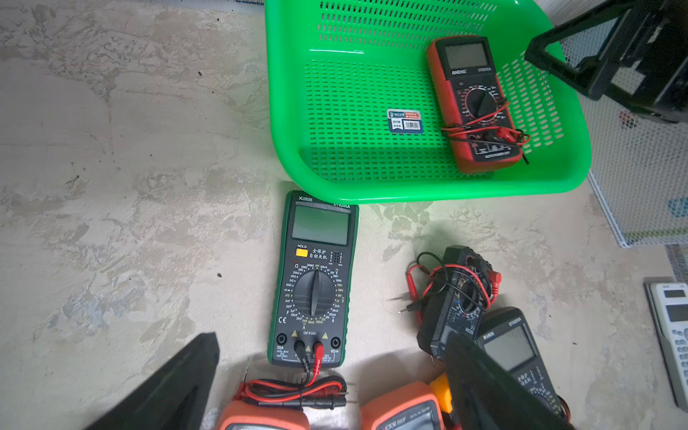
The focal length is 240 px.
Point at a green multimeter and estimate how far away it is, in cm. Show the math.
Pixel: (319, 224)
Endpoints: (278, 276), (349, 285)
Apparent size = sqrt((349 - 278)**2 + (285 - 276)**2) = 72 px
Actual size ~ 7.6 cm
Distance from the camera = focal length * actual size / apparent size = 240 * 7.6 / 72 = 25.3 cm
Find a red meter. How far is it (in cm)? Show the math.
Pixel: (486, 139)
Endpoints: (447, 37), (500, 168)
Apparent size = sqrt((500 - 447)**2 + (168 - 37)**2) = 141 px
Actual size ~ 19.1 cm
Distance from the camera = focal length * actual size / apparent size = 240 * 19.1 / 141 = 32.5 cm
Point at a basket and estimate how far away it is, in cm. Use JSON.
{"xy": [347, 63], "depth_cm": 34.7}
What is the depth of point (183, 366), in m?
0.07
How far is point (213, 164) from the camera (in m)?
0.28
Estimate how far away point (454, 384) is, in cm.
8.6
